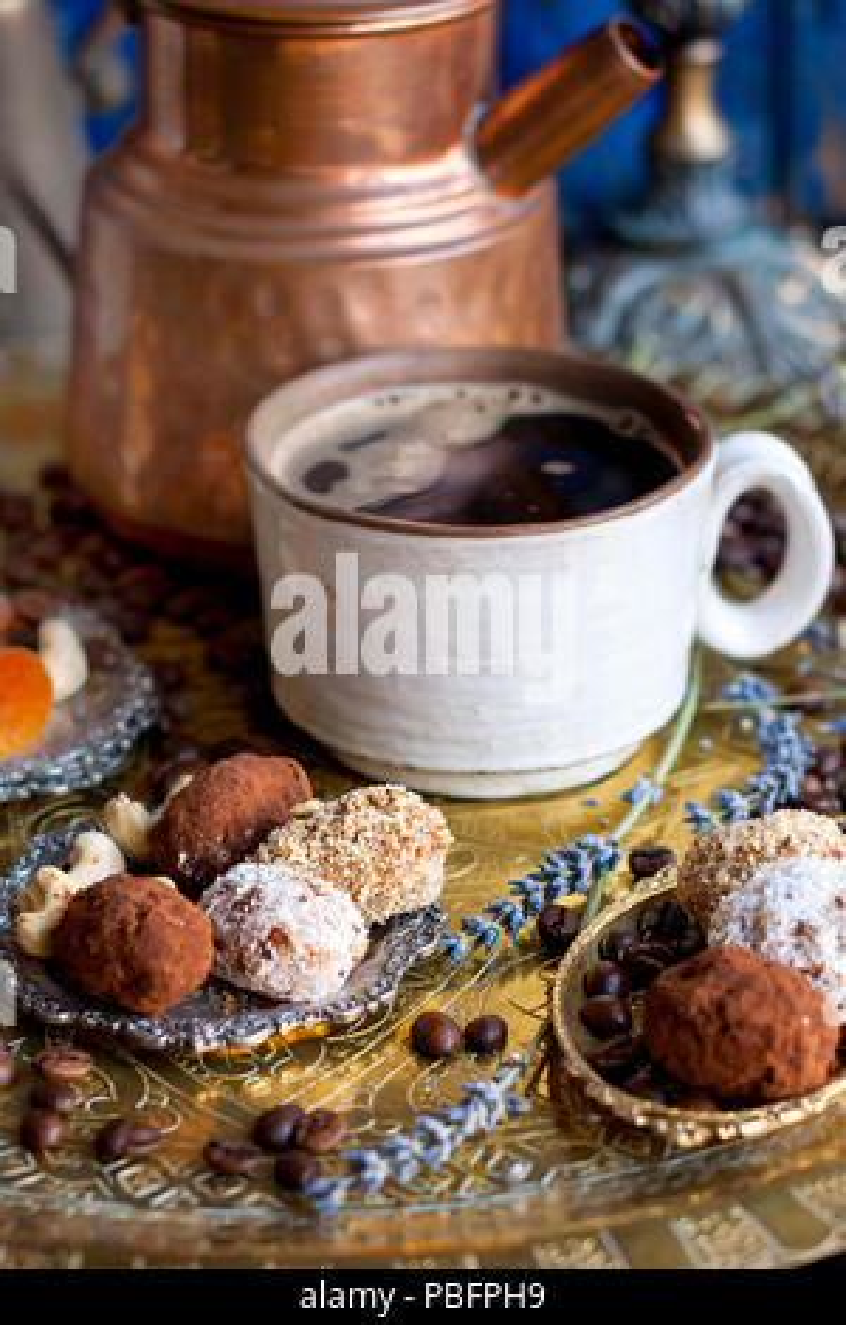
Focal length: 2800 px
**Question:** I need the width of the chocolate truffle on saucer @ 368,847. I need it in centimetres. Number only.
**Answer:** 3.1

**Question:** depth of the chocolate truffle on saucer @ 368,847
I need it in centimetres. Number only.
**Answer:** 49.1

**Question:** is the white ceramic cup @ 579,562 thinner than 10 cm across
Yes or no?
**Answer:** yes

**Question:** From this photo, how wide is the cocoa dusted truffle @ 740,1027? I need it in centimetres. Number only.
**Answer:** 3.2

